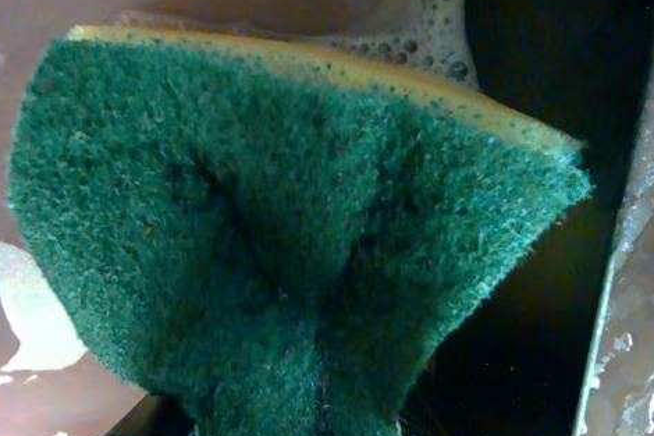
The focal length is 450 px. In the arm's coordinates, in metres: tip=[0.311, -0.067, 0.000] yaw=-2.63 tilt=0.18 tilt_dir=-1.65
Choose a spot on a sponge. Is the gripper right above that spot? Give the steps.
Sponge: pixel (285, 199)
Spot straight below the gripper: (297, 374)
Gap right in the image ≈ -0.003 m
Gap up in the image ≈ 0.043 m
Image right, in the arm's axes = (cos(yaw), sin(yaw)) = (cos(-2.63), sin(-2.63)) = (-0.872, -0.490)
Image up, in the arm's axes = (-sin(yaw), cos(yaw)) = (0.490, -0.872)
Move = gap right · image right + gap up · image up = -0.003 · (-0.872, -0.490) + 0.043 · (0.490, -0.872) = (0.024, -0.036) m
Goal = tip + move = (0.311, -0.067) + (0.024, -0.036) = (0.335, -0.103) m
Distance to move = √(0.024² + (-0.036)²) = 0.043 m
Lined up (within 0.02 m)? 0.043 ≥ 0.02, so no
